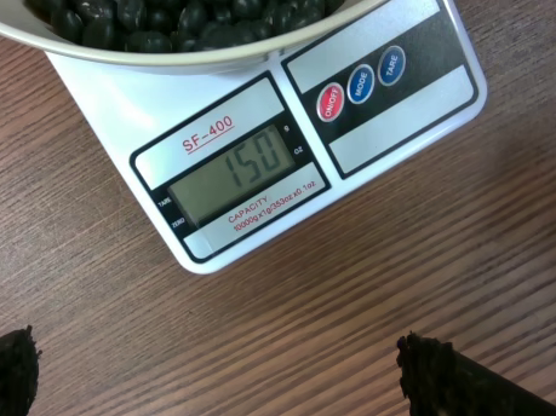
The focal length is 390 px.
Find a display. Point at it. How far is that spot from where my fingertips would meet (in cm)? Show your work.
Where the fingertips would meet: pixel (225, 355), depth ≈ 9.5 cm
Display: pixel (253, 162), depth ≈ 16.4 cm
Forward = object depth - fingertip depth = 16.4 - 9.5 = 6.9 cm
Right of the fingertips ≈ 1.1 cm
Down from the fingertips ≈ -5.6 cm
Straight-line distance = √(forward² + right² + down²) = √(6.9² + 1.1² + (-5.6)²) = 9.0 cm
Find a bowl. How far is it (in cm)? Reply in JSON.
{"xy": [11, 26], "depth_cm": 7.9}
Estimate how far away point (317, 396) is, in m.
0.196
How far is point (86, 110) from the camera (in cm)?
15.8
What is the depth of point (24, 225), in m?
0.186
